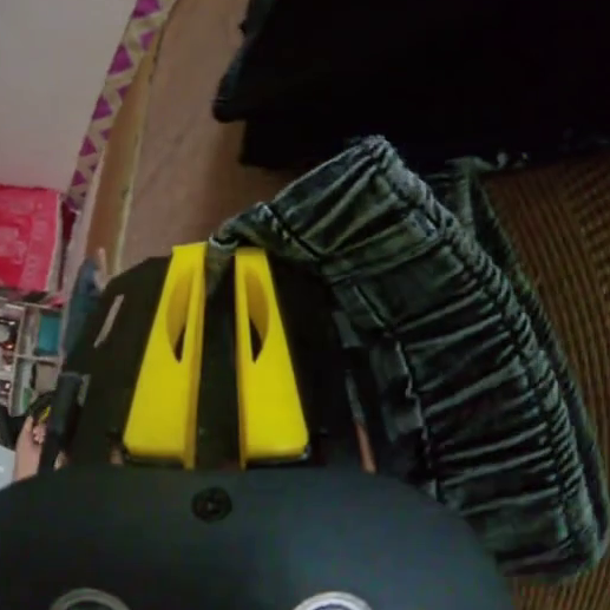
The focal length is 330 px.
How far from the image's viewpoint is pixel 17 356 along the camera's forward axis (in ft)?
6.65

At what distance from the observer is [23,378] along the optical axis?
210.5 cm

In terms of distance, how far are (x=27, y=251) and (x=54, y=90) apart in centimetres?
129.3

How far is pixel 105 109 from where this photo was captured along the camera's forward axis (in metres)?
1.47

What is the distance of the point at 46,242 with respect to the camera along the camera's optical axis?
2003 mm

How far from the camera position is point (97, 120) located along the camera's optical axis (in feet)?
5.05

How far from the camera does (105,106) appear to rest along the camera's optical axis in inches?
57.31

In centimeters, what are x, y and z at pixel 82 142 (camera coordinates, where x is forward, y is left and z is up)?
(166.4, 143.5, 104.5)

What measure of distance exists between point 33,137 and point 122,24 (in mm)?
1087

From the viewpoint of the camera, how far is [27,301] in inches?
81.34

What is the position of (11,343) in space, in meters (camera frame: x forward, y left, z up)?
(2.029, 2.338, -0.434)

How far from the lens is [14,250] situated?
1854mm

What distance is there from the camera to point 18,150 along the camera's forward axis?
1.55 meters

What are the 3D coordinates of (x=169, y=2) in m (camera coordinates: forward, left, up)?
(0.991, 0.532, 1.333)
